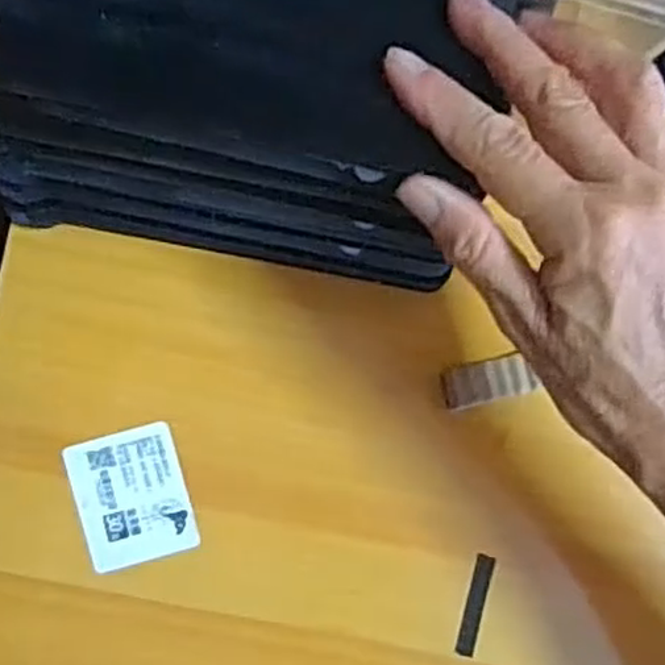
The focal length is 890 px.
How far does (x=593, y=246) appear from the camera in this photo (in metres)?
0.279

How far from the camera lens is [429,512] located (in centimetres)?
40.2

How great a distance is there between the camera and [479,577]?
39.9 cm

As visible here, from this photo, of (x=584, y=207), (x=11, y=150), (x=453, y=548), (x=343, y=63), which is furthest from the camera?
(x=453, y=548)

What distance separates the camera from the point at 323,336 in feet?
1.353

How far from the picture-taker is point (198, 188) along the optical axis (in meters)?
0.378

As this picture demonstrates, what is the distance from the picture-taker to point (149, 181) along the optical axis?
1.236 ft

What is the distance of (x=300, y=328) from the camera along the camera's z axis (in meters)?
0.413

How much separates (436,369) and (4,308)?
0.200 m

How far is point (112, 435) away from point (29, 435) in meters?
0.038

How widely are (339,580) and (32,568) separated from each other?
139 millimetres

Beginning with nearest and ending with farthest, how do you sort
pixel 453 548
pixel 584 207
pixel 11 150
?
1. pixel 584 207
2. pixel 11 150
3. pixel 453 548

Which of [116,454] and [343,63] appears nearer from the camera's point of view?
[343,63]

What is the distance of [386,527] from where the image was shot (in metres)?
0.399

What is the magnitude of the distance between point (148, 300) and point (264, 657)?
173mm

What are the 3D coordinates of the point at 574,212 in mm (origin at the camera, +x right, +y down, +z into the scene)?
(75, -35, 281)

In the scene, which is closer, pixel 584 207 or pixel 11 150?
pixel 584 207

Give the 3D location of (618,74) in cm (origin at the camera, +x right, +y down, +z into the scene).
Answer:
(9.1, -8.0, 29.7)

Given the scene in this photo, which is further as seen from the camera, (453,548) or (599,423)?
(453,548)

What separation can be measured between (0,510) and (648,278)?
0.293 meters

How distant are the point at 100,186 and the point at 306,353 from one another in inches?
4.41

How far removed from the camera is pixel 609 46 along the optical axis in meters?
0.300

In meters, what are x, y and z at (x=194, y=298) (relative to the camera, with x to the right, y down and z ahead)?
(-0.064, -0.014, 0.419)
